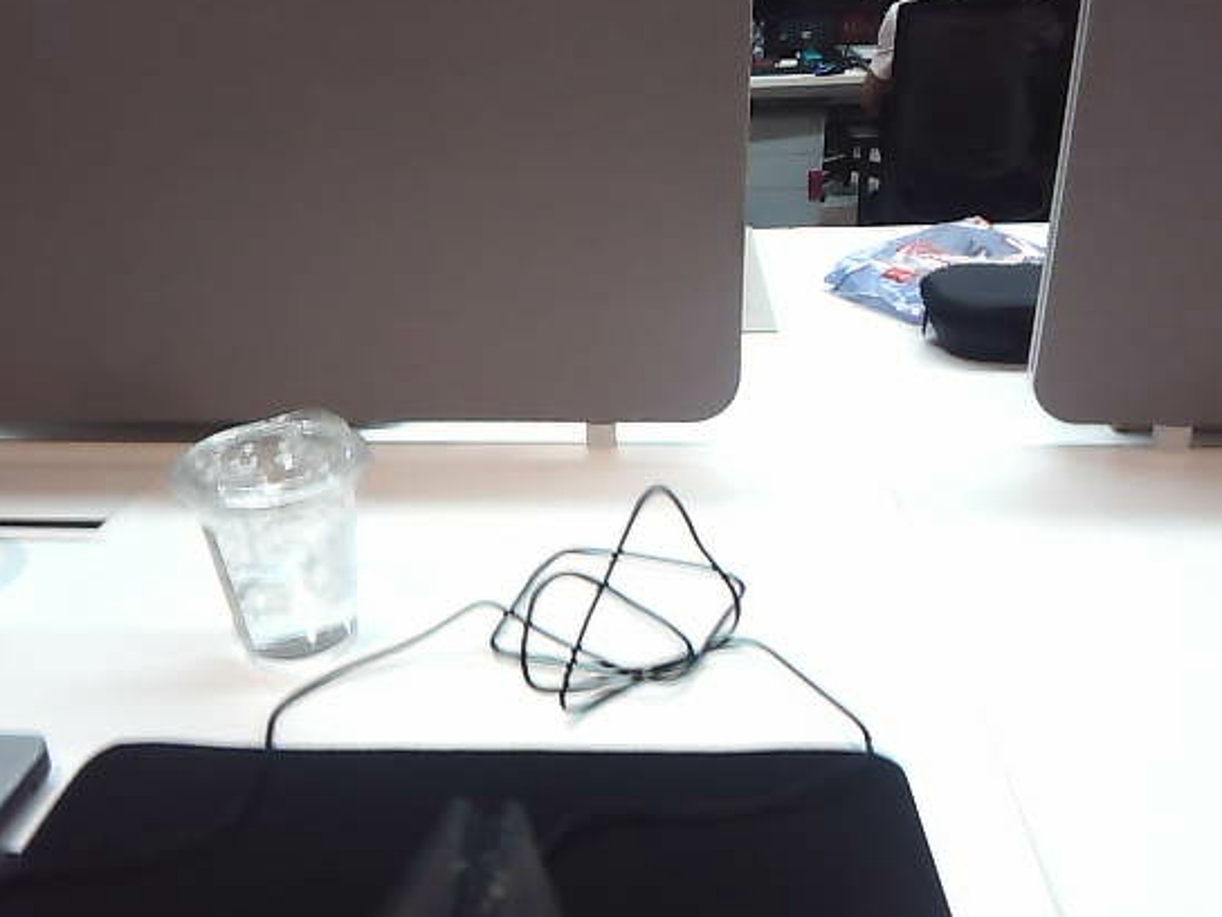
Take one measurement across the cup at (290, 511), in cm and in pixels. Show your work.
Actual size ≈ 12.3 cm
Edge pixels: (250, 423), (347, 638)
Apparent size = √((347 − 250)² + (638 − 423)²) = 236 px
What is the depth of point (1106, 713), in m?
0.470
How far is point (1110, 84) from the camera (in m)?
0.619
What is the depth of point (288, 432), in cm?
52.5
